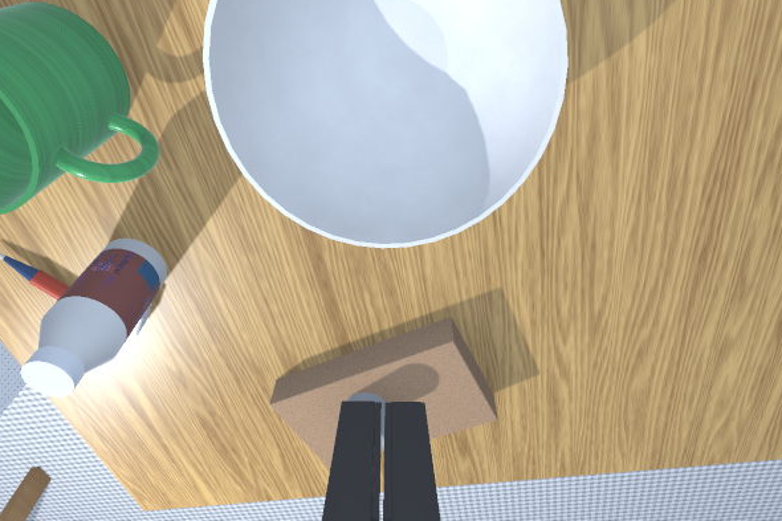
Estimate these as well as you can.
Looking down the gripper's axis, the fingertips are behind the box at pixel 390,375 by 21.8 centimetres.
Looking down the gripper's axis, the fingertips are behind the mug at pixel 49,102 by 18.2 centimetres.
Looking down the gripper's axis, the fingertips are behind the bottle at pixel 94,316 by 17.2 centimetres.
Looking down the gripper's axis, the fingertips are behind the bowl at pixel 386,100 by 25.2 centimetres.
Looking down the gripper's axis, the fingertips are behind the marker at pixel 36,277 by 24.8 centimetres.
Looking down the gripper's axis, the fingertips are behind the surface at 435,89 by 25.2 centimetres.
